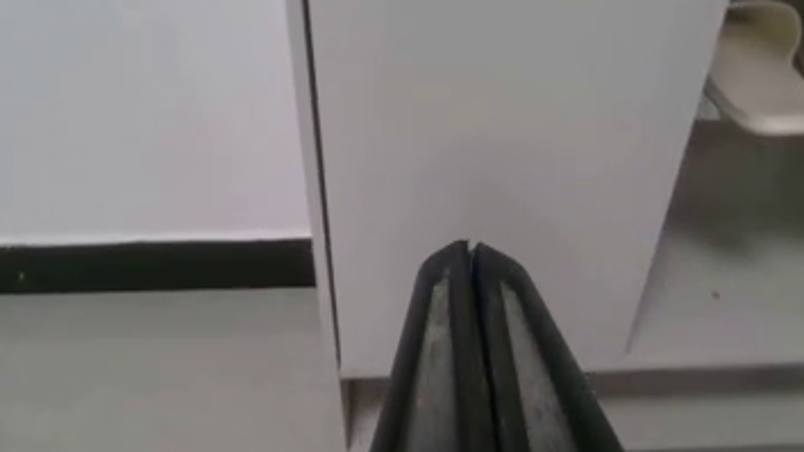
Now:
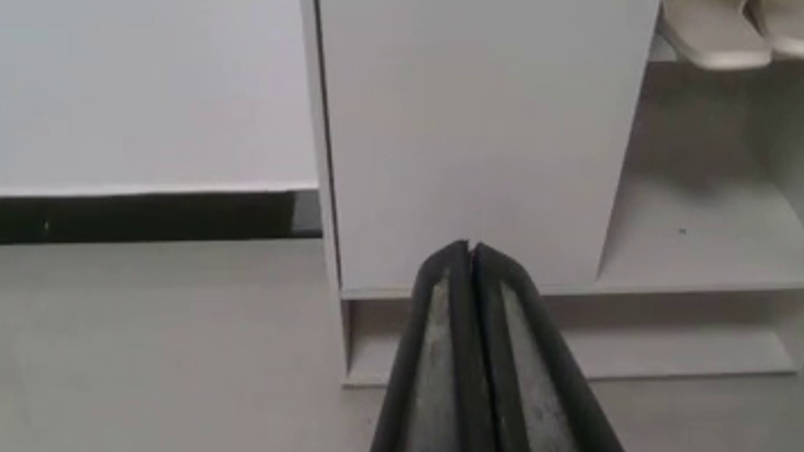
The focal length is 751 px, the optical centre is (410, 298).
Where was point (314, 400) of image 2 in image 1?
out of view
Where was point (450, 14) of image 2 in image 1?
[466, 80]
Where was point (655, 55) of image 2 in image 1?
[694, 113]
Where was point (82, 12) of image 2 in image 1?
[55, 53]
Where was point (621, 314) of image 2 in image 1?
[645, 378]
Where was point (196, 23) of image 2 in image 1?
[180, 65]
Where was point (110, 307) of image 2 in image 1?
[88, 369]
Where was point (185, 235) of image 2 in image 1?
[171, 285]
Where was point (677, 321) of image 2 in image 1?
[707, 387]
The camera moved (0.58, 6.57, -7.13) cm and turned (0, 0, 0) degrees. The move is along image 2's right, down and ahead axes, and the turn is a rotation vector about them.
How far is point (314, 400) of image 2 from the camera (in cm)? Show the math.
Match in image 1: out of view, so can't triangulate
Depth by eye ≈ 78.3 cm
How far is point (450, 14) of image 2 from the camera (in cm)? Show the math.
Match in image 1: (466, 80)
Lens distortion: small
Without the rotation = (466, 80) rotated by (0, 0, 0) degrees = (466, 80)
Shift in y = 80 - 14 = 66 px
Pixels from centre = 80 - 298 = -218 px
Depth = (focal length × move down - pixels from centre × move ahead) / shift = (751 × 6.57 - (-218) × (-7.13)) / 66 = (4934.07 - 1554.34) / 66 = 3379.73 / 66 = 51.2 cm
